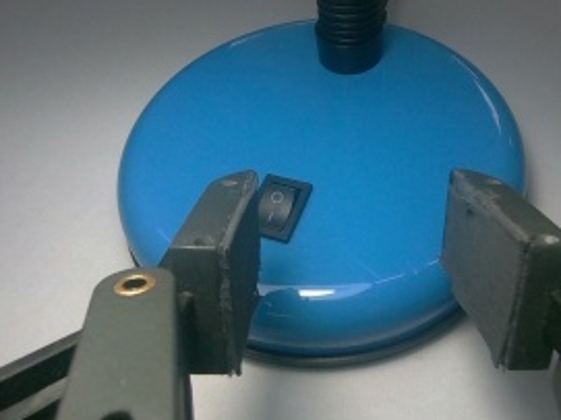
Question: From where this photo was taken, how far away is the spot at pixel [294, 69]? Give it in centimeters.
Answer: The spot at pixel [294, 69] sits about 16.4 centimeters away.

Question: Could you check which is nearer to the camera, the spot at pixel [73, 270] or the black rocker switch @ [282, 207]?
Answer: Should be the black rocker switch @ [282, 207].

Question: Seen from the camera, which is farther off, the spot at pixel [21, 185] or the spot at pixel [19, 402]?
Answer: The more distant is the spot at pixel [21, 185].

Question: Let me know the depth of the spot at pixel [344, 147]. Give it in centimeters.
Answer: 14.1 centimeters, roughly.

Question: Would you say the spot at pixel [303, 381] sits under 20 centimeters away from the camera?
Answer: Yes

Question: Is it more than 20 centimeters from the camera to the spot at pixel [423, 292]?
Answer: No

